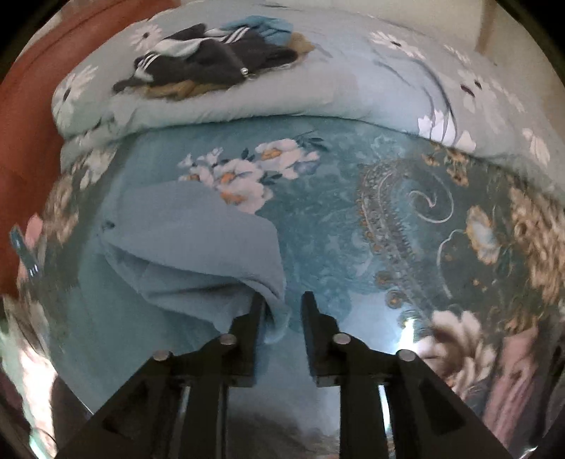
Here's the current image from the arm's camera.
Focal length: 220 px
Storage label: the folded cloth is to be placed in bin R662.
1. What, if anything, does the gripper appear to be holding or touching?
Apparently the plain blue-grey cloth
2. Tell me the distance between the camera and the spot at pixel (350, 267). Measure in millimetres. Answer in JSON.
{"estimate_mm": 226}
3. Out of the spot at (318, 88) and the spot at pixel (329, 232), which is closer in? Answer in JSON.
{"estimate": "spot at pixel (329, 232)"}
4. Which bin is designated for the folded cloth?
The folded cloth is to be placed in bin R662.
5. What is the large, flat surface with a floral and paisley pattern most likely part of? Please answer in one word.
Bed
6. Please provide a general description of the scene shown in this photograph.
A plain blue-grey cloth lies crumpled on a blue-grey floral and paisley fabric surface, with the dark jaws of a gripper entering from the bottom of the view. A lighter floral fabric runs across the far side, where a small pile of dark, blue and brown clothing rests.
